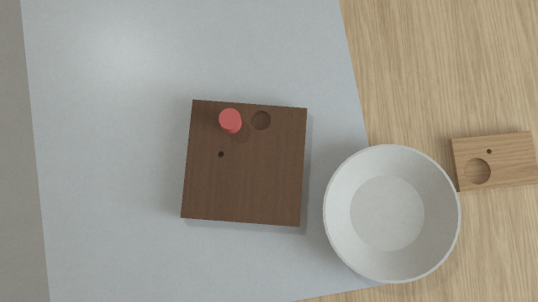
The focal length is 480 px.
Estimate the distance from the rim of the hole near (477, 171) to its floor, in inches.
0.3
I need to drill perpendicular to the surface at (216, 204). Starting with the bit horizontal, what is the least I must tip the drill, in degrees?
90
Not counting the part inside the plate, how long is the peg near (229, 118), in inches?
1.0
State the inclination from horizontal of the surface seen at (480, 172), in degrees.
0
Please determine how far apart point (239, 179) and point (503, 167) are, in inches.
12.2
